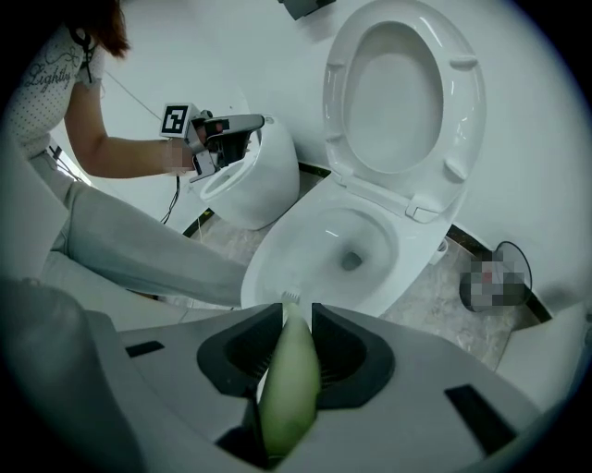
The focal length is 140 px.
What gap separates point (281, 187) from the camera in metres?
0.828

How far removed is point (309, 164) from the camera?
108.6 cm

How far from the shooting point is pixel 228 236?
108.7 cm

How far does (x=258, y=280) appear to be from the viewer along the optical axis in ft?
1.081

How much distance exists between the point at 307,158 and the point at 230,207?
2.374 ft

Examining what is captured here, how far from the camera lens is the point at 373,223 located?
1.298ft

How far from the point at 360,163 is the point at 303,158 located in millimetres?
899

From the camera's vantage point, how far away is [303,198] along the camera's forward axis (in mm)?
426

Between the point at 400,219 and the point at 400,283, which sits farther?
the point at 400,219

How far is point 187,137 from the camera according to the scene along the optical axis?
0.559ft

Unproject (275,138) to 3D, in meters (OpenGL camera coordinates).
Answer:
(-0.118, 0.514, -0.632)

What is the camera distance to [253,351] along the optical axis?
6.9 cm

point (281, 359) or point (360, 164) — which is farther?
point (360, 164)

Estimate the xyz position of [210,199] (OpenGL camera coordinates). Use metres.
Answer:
(-0.471, 0.203, -0.667)

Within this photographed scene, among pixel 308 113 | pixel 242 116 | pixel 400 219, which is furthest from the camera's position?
pixel 308 113

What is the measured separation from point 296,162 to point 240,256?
74.0 centimetres

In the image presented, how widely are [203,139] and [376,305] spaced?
0.433 metres

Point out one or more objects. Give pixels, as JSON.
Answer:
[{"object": "pale green toilet brush handle", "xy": [289, 382]}]
